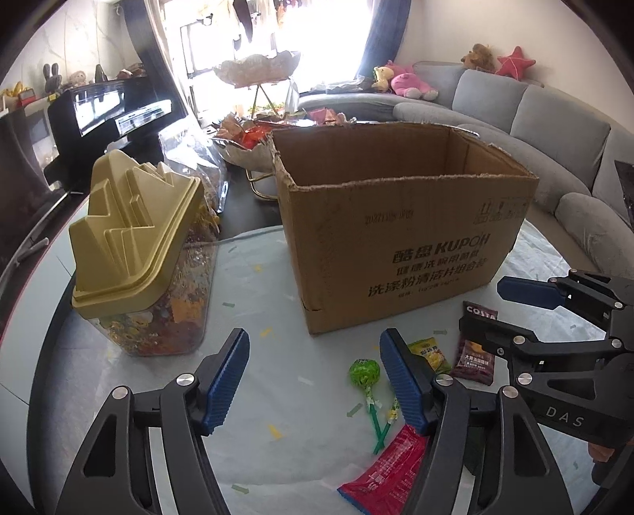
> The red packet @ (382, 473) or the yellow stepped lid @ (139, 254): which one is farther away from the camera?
the yellow stepped lid
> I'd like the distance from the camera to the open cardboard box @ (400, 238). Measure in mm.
153 mm
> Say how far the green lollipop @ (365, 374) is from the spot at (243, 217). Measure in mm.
318 mm
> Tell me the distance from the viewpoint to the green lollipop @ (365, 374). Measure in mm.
175 mm
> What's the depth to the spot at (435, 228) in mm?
153 mm
